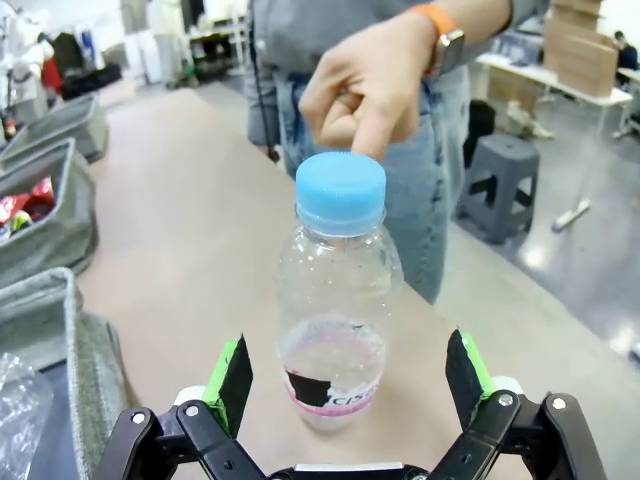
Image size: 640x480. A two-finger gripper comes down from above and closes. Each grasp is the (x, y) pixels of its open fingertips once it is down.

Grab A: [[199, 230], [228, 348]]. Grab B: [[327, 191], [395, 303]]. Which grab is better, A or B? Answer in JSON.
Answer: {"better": "B", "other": "misses"}

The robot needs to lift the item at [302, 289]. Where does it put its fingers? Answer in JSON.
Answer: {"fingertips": [[280, 203], [411, 301]]}

